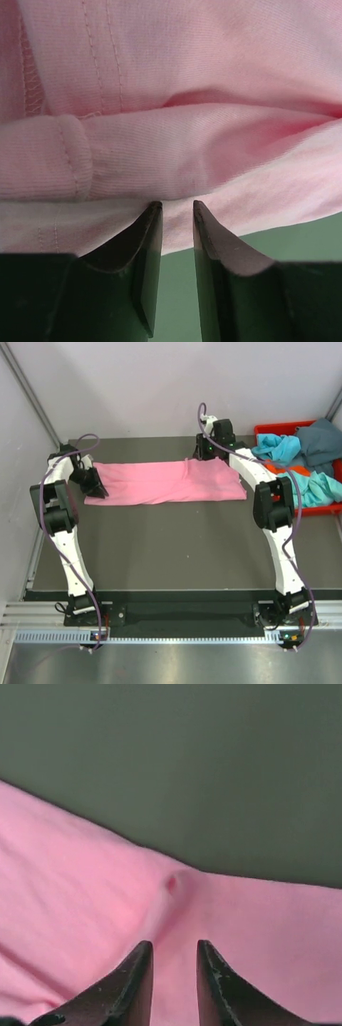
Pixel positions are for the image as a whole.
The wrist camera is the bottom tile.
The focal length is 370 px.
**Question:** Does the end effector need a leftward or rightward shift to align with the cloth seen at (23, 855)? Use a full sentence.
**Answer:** Measured against the claw, the cloth seen at (23, 855) lies left.

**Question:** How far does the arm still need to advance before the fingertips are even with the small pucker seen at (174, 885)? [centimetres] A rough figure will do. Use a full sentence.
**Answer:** In the gripper's forward direction, the gap from the tips to the small pucker seen at (174, 885) measures 7 cm.

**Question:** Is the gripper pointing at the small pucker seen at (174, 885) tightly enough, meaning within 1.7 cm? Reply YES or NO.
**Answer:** NO

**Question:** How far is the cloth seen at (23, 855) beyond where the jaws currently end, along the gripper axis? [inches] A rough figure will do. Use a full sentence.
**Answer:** Along the gripper's pointing direction, the cloth seen at (23, 855) lies ahead of the fingertips by 4 in.

